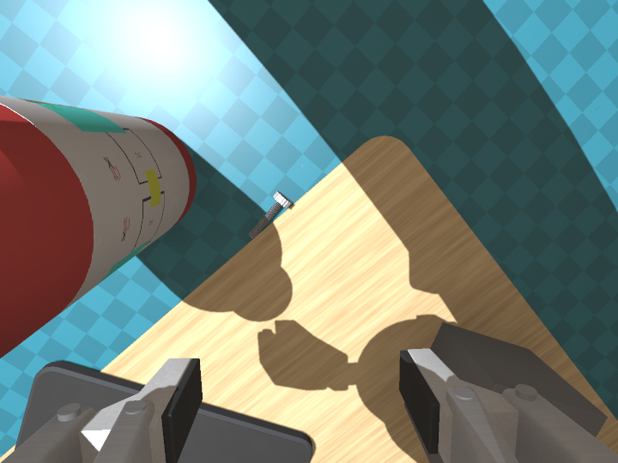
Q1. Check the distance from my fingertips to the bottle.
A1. 7.8 centimeters.

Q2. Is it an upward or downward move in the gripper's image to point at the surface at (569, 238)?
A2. Up.

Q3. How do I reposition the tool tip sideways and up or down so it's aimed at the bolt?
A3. Left 1.4 centimeters, up 4.1 centimeters.

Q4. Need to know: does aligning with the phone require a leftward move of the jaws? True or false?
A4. True.

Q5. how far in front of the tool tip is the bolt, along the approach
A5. 7.9 centimeters.

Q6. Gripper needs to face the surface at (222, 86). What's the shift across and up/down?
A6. Left 3.5 centimeters, up 10.1 centimeters.

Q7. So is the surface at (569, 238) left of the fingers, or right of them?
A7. Right.

